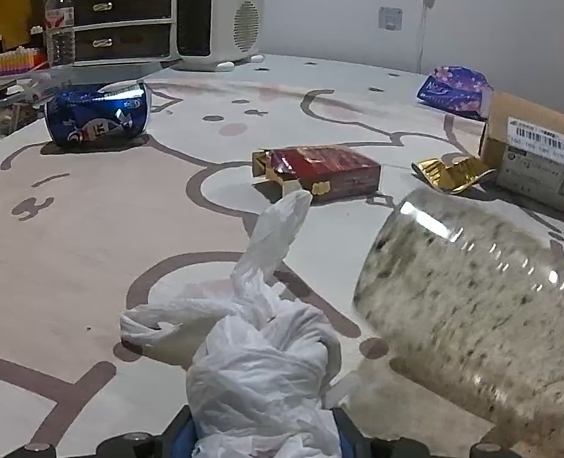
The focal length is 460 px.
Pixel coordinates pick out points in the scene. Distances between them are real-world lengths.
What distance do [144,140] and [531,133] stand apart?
38.0 cm

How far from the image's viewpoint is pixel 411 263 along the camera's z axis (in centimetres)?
15.6

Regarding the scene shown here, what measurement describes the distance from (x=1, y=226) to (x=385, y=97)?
2.031 ft

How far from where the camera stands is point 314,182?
13.16 inches

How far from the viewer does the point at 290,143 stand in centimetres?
46.3

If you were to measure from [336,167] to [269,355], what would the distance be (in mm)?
235

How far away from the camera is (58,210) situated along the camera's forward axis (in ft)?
1.028

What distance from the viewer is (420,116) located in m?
0.580

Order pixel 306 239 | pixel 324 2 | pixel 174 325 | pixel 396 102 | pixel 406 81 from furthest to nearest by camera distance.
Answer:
pixel 324 2
pixel 406 81
pixel 396 102
pixel 306 239
pixel 174 325

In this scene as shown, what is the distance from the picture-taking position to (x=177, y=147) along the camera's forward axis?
43.9 centimetres

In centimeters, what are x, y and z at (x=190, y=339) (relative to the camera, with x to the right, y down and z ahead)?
(-3.7, 4.5, 18.0)

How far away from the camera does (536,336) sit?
0.431 ft

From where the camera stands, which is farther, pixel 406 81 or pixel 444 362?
pixel 406 81

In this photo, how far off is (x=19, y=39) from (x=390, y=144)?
3.939 feet

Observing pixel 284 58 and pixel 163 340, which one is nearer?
pixel 163 340

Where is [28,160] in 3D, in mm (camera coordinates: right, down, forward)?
(-255, -80, 411)

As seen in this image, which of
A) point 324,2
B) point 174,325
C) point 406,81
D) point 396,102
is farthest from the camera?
point 324,2

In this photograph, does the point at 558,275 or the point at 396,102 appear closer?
the point at 558,275

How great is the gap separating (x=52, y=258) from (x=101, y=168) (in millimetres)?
150

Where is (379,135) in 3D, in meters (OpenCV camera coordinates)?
(0.111, -0.110, 0.512)

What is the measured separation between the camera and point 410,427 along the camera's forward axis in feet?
0.530

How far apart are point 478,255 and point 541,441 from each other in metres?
0.070

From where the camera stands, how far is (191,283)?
242mm
